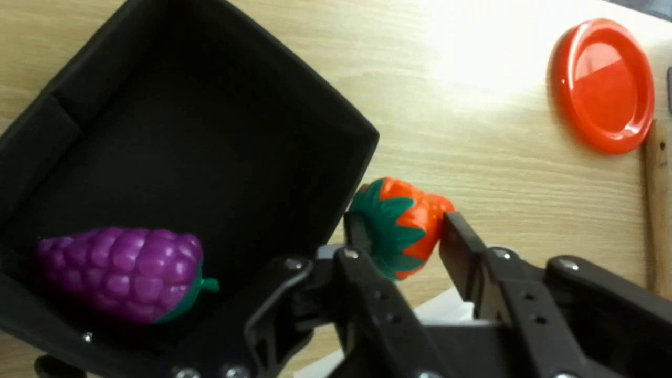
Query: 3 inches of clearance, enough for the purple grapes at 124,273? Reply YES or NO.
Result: YES
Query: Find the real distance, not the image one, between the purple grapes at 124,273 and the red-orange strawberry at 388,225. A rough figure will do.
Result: Close to 5 inches.
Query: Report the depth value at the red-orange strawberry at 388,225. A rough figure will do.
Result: Around 6 inches.
